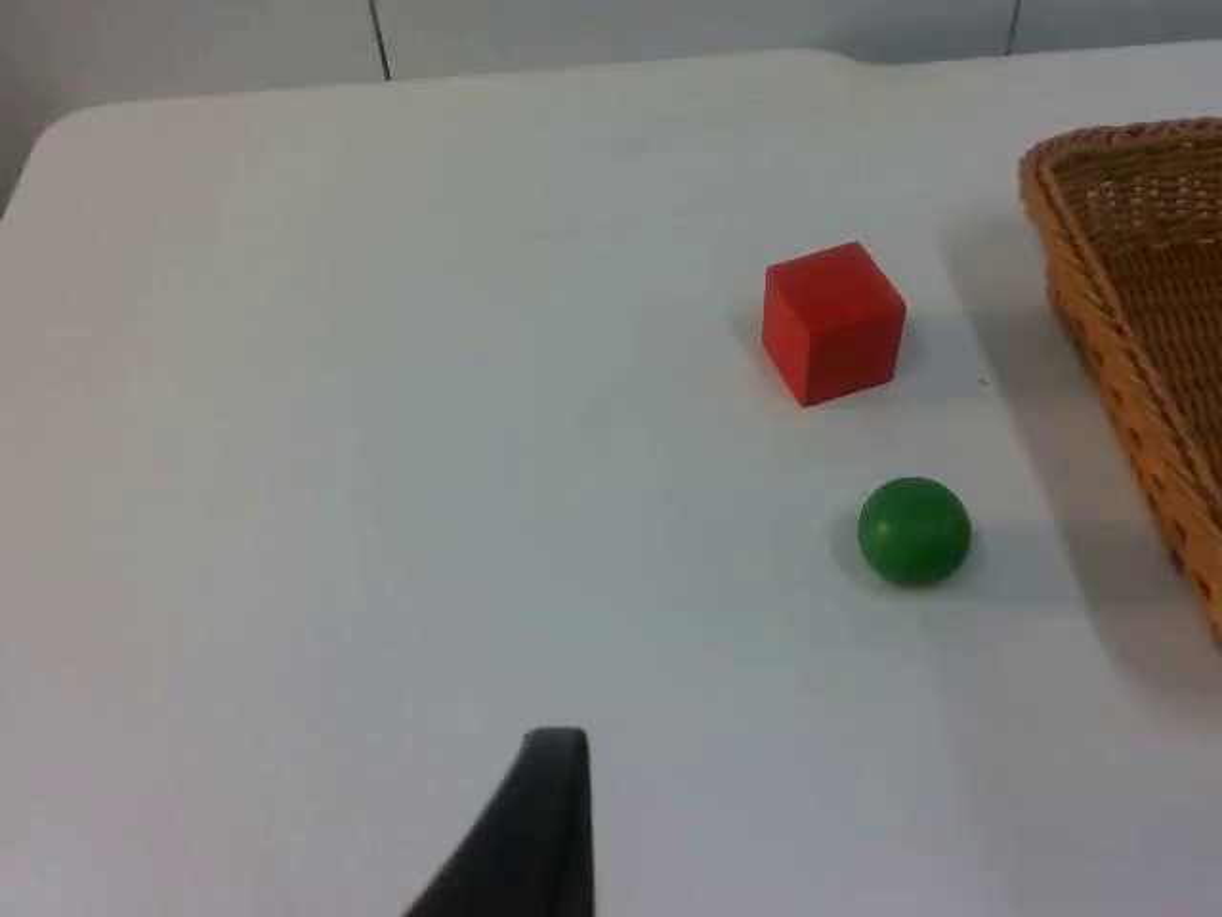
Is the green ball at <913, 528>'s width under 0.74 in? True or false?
False.

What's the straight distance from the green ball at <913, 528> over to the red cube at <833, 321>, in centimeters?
10.8 cm.

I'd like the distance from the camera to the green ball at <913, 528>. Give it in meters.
0.454 m.

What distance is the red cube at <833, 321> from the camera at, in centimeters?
51.3 cm.

